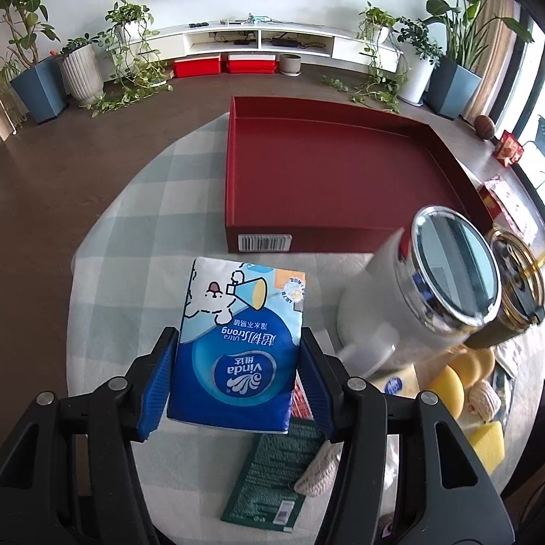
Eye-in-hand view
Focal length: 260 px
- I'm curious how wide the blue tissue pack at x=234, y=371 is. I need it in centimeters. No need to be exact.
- approximately 5 cm
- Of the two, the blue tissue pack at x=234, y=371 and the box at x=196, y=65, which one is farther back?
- the box
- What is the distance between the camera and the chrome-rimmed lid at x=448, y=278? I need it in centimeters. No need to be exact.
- approximately 10 cm
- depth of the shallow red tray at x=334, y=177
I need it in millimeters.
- approximately 289 mm
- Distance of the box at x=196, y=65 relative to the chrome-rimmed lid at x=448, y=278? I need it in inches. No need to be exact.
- approximately 78 in
